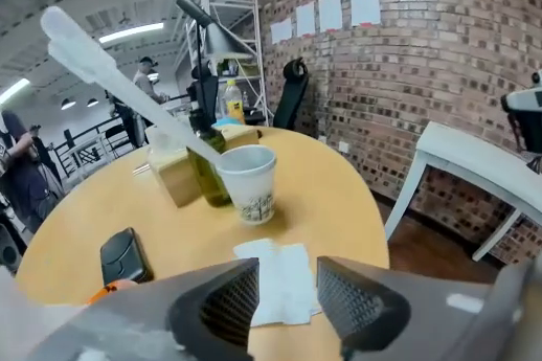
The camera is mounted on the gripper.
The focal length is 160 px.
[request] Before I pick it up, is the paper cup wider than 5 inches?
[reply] Nope.
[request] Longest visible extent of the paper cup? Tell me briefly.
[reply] Maybe 4.5 inches.
